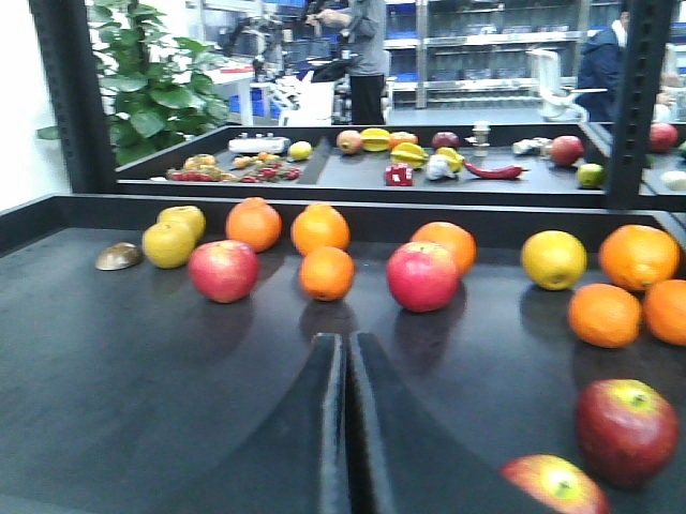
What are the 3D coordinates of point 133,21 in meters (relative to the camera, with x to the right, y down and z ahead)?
(-0.965, -1.024, 2.489)

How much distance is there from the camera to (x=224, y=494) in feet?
0.200

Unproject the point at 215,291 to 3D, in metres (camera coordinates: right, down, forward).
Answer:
(-0.175, 0.071, 0.744)

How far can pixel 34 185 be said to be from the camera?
257.9 cm

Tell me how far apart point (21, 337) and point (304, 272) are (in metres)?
0.378

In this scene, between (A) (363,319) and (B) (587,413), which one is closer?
(B) (587,413)

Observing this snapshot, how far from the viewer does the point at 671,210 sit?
920mm

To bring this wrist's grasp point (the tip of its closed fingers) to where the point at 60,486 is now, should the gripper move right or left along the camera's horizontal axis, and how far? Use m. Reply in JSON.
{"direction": "left", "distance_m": 0.241}

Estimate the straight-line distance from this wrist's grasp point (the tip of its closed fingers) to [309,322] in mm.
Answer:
594

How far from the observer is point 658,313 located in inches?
24.14

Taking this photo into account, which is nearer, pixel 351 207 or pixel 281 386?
pixel 281 386

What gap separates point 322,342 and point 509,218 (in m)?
0.829

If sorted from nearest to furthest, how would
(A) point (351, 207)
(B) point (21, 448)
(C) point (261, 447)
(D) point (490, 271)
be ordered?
(C) point (261, 447)
(B) point (21, 448)
(D) point (490, 271)
(A) point (351, 207)

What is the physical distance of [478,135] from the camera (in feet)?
5.031

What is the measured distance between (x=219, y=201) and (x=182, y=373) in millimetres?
476

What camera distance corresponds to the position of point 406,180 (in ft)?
3.957

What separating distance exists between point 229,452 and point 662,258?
23.38 inches

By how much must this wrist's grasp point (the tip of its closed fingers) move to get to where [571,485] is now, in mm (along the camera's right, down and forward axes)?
(148, 127, 224)

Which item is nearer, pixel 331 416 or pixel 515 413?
pixel 331 416

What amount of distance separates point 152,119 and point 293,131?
36.99 inches

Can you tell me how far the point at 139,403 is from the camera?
1.852 ft

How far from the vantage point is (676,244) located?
74.6cm

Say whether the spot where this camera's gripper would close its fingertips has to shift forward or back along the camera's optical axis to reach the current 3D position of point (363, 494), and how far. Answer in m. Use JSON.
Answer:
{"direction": "back", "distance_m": 0.038}

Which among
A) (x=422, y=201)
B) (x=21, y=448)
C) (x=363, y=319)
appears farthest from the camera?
(x=422, y=201)

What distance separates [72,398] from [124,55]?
7.577ft

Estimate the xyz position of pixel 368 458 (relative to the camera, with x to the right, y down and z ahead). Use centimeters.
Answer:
(0.4, 3.1, 7.5)

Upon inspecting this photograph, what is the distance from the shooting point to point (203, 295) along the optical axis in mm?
799
